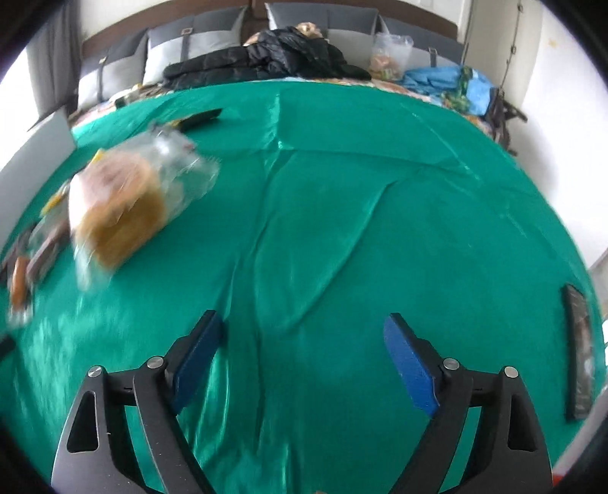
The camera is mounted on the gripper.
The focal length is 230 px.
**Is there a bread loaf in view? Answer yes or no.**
yes

